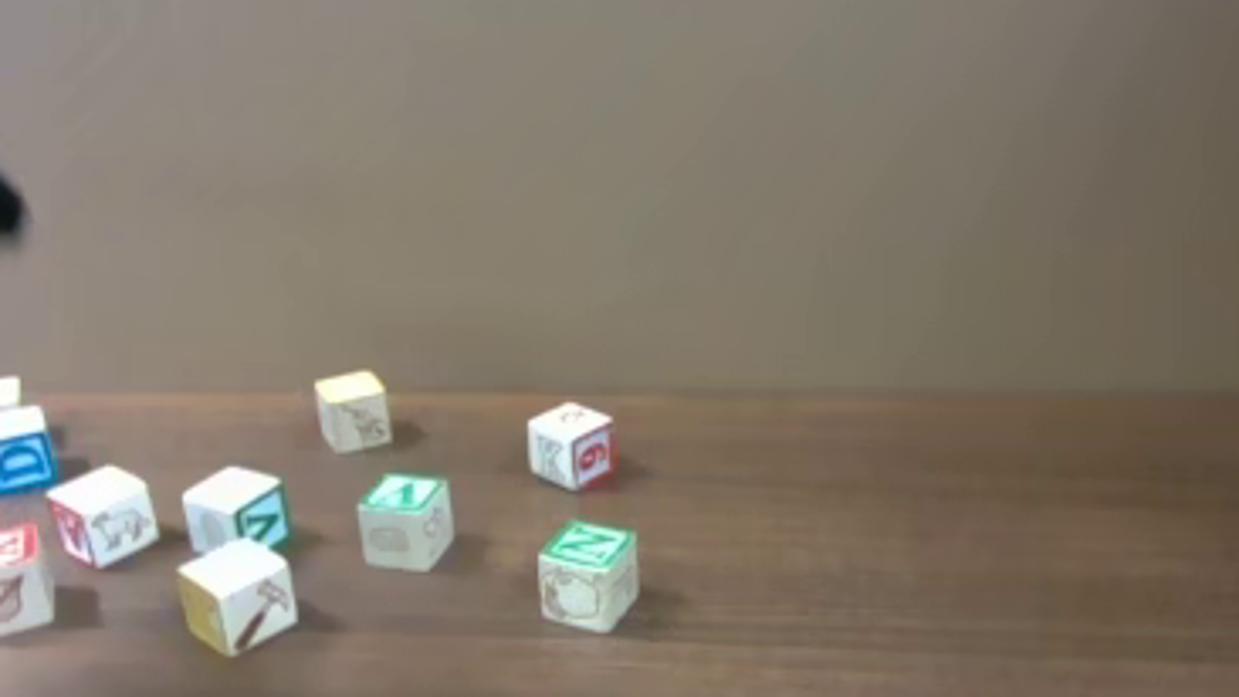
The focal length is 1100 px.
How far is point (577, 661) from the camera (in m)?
0.412
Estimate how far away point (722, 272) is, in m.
0.616
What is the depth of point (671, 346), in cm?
63.4
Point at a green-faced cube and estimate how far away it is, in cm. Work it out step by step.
Position in the image: (404, 515)
Endpoints: (406, 475), (406, 570)
Size in pixels = 570 - 475 = 95 px
Actual size ~ 4.0 cm
Depth = focal length * actual size / size in pixels = 1100 * 4.0 / 95 = 46.3 cm
